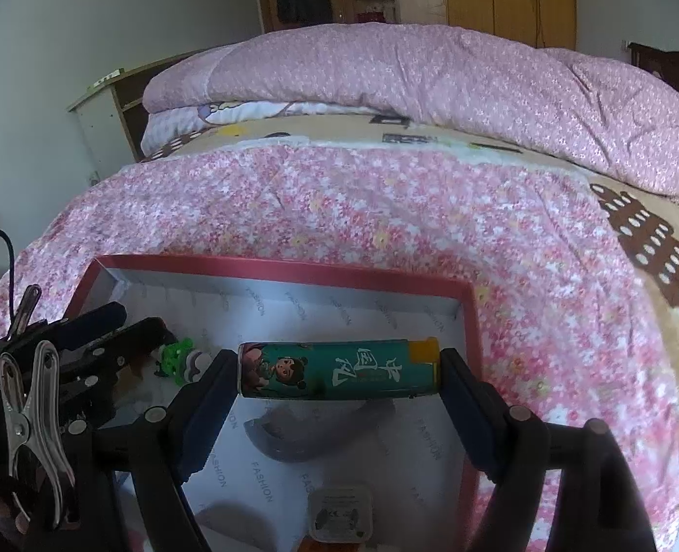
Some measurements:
Give me the range from the camera to the green lighter at column 339, row 370.
106 millimetres from the camera.

Which is further into the scene, the white adapter at column 339, row 514 or the point at column 517, row 465?
Farther: the white adapter at column 339, row 514

the folded pink quilt at column 437, row 76 further from lens than the green toy at column 178, row 353
Yes or no?
yes

